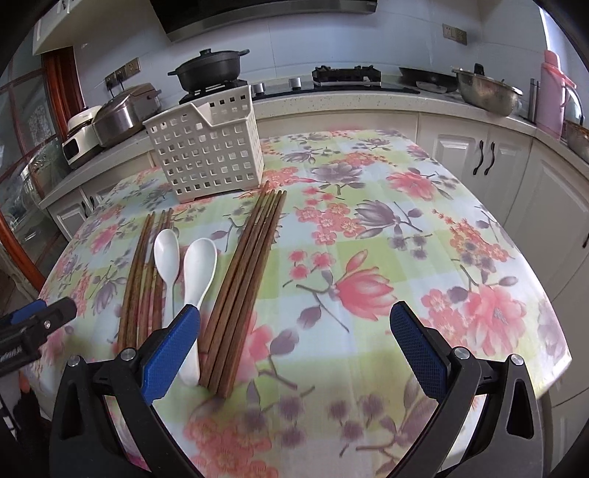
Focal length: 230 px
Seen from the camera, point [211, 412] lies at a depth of 5 inches.
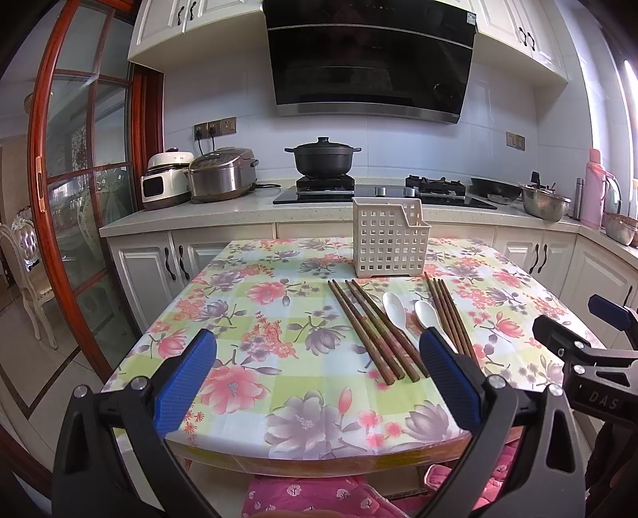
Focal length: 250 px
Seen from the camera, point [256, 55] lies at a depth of 36 inches.
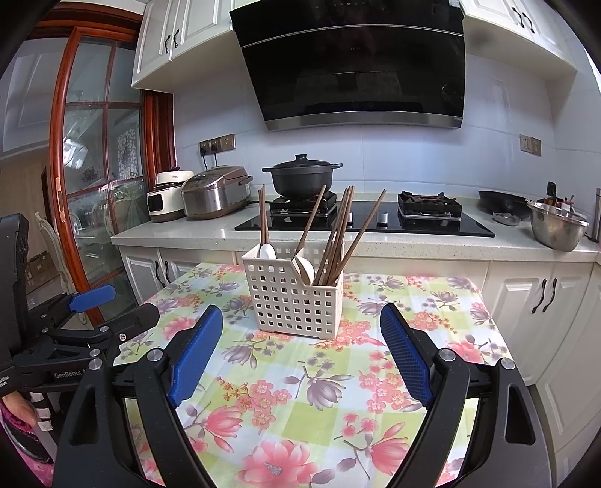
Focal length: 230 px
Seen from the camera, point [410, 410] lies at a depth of 8 inches.
